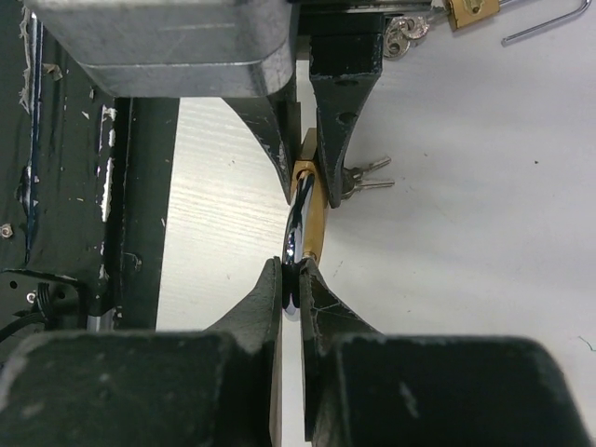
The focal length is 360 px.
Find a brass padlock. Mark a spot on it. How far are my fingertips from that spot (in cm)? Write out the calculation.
Where the fingertips would meet: at (293, 265), depth: about 14.9 cm
Brass padlock: at (467, 13), depth: about 21.5 cm
Ahead = object depth - fingertip depth = 21.5 - 14.9 = 6.6 cm
Right of the fingertips: about 10.3 cm
Down from the fingertips: about -14.3 cm
Straight-line distance = sqrt(ahead^2 + right^2 + down^2) = sqrt(6.6^2 + 10.3^2 + (-14.3)^2) = 18.8 cm
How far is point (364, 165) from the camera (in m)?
0.245
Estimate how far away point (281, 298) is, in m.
0.100
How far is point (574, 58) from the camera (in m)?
0.221
